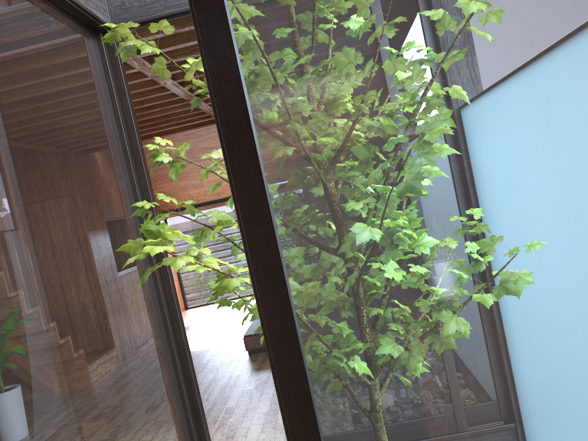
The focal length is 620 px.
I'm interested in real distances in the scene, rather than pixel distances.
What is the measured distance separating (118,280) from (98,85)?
930mm

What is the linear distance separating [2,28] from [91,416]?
131 cm

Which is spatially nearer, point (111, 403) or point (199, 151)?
point (111, 403)

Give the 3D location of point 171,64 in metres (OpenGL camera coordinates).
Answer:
(-0.82, 1.03, -4.14)

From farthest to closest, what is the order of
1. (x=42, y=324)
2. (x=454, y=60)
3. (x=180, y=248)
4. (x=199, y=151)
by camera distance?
(x=180, y=248)
(x=199, y=151)
(x=42, y=324)
(x=454, y=60)

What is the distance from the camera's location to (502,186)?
912 mm

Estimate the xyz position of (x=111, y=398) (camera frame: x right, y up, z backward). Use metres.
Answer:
(-0.66, -0.65, -2.23)

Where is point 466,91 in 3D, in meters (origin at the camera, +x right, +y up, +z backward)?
(0.25, 0.19, -0.91)

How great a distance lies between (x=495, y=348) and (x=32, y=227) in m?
1.52

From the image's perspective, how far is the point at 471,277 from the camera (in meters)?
0.92

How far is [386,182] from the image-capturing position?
92 centimetres

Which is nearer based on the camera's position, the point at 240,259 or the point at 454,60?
the point at 454,60

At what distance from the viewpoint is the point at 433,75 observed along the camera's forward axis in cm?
91

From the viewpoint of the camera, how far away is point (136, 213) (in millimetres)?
2031

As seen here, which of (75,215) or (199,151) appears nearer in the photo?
(75,215)

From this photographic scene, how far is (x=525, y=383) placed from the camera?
3.03ft

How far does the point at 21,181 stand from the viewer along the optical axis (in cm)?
193

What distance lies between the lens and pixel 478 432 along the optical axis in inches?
36.6

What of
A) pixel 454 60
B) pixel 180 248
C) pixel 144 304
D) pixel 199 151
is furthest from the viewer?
pixel 180 248

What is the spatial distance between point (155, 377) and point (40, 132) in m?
1.20

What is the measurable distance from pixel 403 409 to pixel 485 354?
0.15m

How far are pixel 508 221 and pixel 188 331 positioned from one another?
693 cm

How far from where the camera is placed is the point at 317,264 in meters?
0.93
